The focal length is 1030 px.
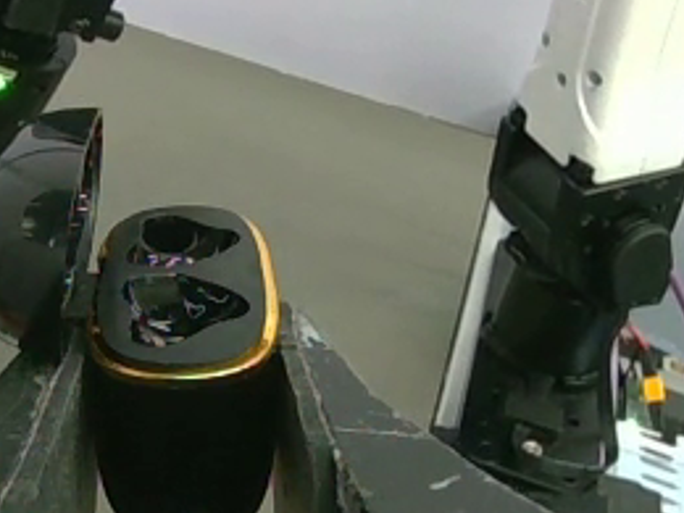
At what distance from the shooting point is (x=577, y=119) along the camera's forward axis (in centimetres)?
46.5

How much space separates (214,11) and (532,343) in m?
0.434

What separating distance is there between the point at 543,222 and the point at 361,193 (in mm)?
214

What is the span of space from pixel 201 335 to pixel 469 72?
73.6 cm

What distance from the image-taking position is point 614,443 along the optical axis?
0.546 metres

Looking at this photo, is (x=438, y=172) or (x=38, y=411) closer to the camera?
(x=38, y=411)

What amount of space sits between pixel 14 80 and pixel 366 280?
13.59 inches

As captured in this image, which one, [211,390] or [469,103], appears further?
[469,103]

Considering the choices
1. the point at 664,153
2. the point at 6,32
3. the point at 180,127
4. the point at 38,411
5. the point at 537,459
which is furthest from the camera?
the point at 180,127

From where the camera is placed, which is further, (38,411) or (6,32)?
(6,32)

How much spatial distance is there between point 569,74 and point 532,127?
40 millimetres

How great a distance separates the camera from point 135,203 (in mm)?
626

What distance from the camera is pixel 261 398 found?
0.118 m

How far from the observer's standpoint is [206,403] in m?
0.113

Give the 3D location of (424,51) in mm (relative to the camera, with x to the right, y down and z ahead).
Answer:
(63, -163, 825)

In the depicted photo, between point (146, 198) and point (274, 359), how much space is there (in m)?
0.520

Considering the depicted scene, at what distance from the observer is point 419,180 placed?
28.70 inches

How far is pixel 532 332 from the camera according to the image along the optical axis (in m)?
0.551

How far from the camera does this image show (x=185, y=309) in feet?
0.400

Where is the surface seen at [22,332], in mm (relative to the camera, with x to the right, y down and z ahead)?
(-35, 9, 110)

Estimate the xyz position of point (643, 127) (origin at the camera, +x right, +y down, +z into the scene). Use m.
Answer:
(0.128, -0.056, 0.464)

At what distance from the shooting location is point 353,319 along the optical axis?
0.592 m

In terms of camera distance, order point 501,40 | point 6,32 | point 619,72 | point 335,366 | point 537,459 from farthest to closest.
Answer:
point 501,40
point 537,459
point 619,72
point 6,32
point 335,366
